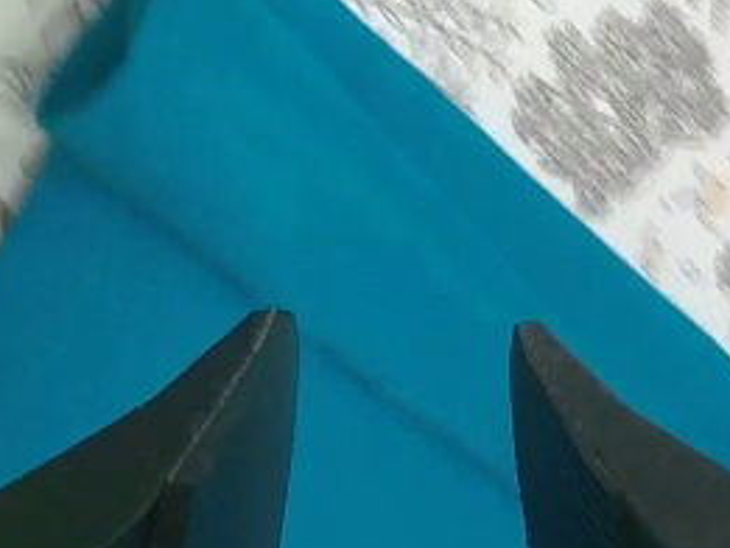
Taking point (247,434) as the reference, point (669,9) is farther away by 16.7 cm.
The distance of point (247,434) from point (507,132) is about 16.6 cm.
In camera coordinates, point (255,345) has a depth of 13.0 cm.
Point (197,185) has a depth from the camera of 21.4 cm.
